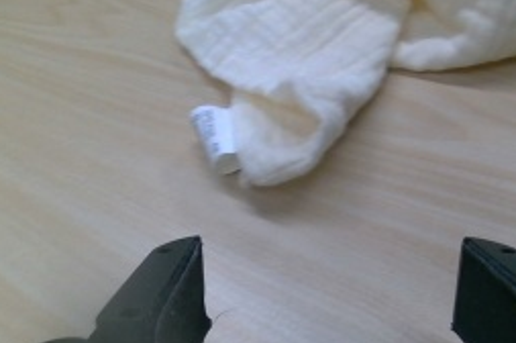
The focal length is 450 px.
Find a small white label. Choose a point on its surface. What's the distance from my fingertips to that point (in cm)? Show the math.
Where the fingertips would meet: pixel (326, 266), depth ≈ 11.2 cm
Small white label: pixel (213, 137), depth ≈ 16.2 cm
Ahead = object depth − fingertip depth = 16.2 − 11.2 = 5.0 cm
Right of the fingertips ≈ -3.7 cm
Down from the fingertips ≈ -4.4 cm
Distance = √(ahead² + right² + down²) = √(5.0² + (-3.7)² + (-4.4)²) = 7.6 cm
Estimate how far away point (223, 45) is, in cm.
21.2
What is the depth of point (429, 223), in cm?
14.6
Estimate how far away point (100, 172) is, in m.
0.184
